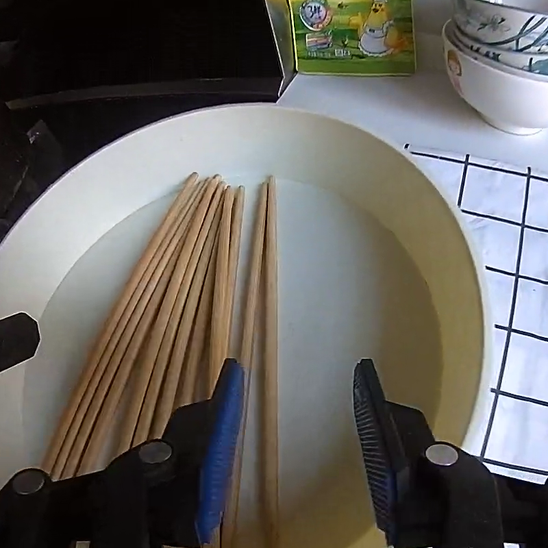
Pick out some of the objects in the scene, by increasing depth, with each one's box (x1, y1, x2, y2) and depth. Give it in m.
- blue silicone brush: [195, 358, 244, 543]; 0.079 m
- wooden chopstick: [115, 197, 220, 455]; 0.203 m
- wooden chopstick: [80, 176, 222, 472]; 0.217 m

